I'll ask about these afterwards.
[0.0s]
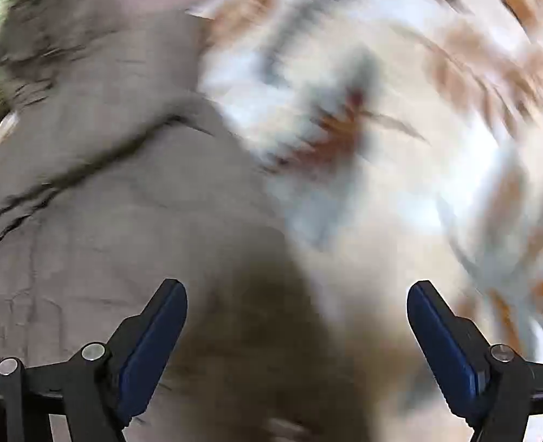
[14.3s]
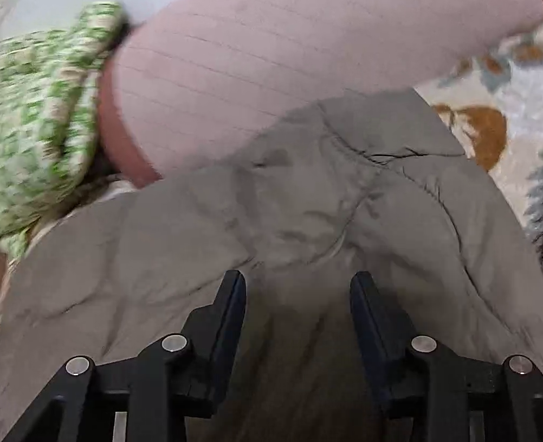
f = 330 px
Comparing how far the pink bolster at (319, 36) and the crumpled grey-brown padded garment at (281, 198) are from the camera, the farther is the pink bolster.
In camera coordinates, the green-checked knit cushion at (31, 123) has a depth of 39.7 cm.
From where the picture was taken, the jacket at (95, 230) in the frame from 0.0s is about 27.7 cm away.
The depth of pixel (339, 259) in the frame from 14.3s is 14.6 cm.
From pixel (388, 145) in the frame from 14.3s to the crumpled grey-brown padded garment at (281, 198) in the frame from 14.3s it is 6.2 cm.
